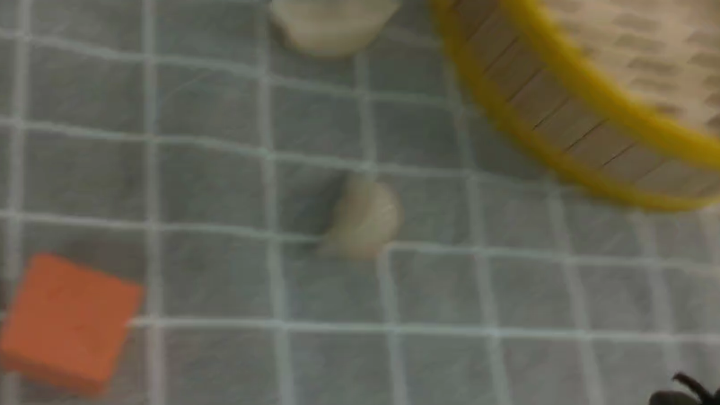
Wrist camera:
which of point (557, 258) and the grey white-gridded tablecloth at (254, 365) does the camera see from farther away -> Point (557, 258).
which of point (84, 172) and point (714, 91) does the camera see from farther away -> Point (714, 91).
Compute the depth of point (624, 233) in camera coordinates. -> Around 416 mm.
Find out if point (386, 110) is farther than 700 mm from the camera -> No.
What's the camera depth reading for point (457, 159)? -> Around 395 mm.
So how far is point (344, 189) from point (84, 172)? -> Around 109 mm.
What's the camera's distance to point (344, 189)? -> Around 365 mm.
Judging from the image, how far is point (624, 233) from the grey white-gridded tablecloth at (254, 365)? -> Around 209 mm.
